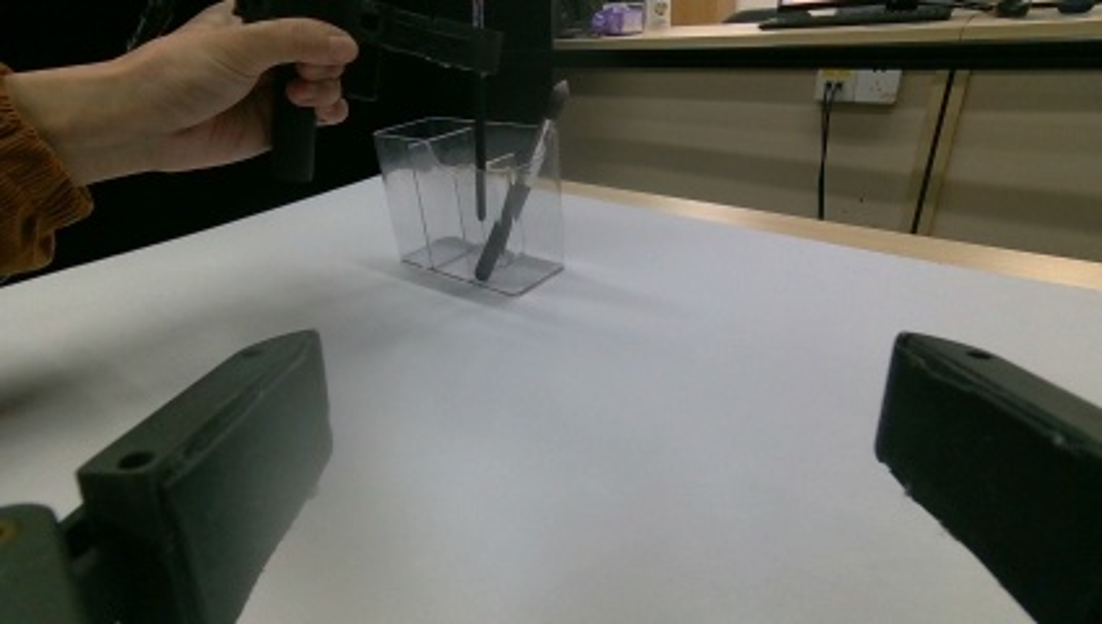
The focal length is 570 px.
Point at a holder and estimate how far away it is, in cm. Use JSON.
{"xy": [422, 183], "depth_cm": 38.6}
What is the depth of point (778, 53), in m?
1.025
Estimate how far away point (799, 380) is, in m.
0.276
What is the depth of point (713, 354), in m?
0.302
